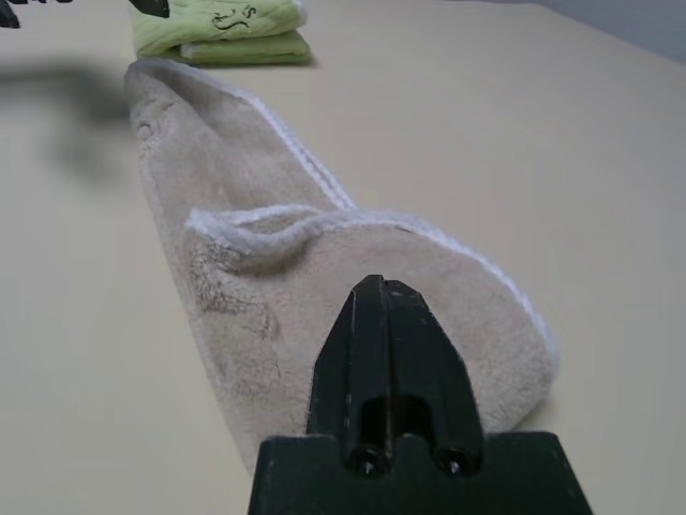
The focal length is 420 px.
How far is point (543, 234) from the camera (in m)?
0.284
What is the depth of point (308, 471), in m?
0.063
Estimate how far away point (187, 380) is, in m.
0.177
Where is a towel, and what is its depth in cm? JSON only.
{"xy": [220, 32], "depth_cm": 39.2}
